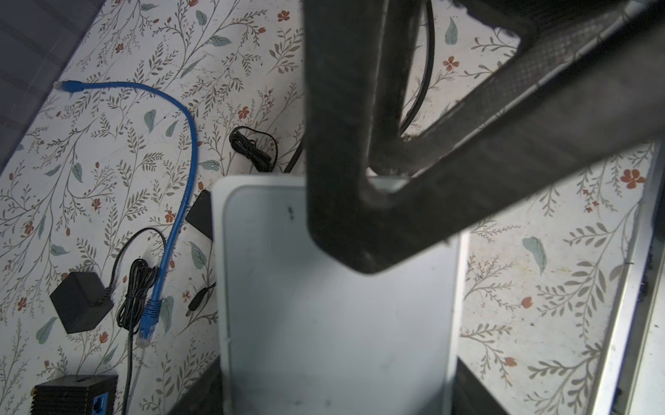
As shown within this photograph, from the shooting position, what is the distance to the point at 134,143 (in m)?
0.336

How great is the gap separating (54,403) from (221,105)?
0.323 m

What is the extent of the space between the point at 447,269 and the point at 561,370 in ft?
0.674

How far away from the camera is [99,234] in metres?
0.315

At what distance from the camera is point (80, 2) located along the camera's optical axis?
0.431 m

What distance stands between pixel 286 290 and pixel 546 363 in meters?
0.226

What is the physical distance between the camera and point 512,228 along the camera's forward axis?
217mm

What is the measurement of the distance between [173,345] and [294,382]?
24.9 cm

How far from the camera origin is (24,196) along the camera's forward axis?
0.358m

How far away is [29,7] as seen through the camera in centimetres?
38.5

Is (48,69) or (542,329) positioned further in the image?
(48,69)

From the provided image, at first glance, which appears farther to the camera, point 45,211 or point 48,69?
point 48,69

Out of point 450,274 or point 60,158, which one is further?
point 60,158

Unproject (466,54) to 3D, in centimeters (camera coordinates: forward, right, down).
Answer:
(26.3, 13.4, -14.3)

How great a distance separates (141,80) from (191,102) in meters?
0.097

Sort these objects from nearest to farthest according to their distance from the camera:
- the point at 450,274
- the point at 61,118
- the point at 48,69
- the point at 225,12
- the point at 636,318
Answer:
1. the point at 450,274
2. the point at 636,318
3. the point at 225,12
4. the point at 61,118
5. the point at 48,69

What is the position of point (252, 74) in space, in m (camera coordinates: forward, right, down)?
(0.319, -0.096, -0.151)

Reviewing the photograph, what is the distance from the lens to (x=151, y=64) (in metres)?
0.363

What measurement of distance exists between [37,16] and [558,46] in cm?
63.6

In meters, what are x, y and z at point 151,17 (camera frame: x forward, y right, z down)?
(0.386, -0.263, -0.260)

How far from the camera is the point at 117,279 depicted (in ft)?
0.964

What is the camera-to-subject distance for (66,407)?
0.786 ft

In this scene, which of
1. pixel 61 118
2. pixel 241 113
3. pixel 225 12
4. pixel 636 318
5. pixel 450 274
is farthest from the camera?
pixel 61 118
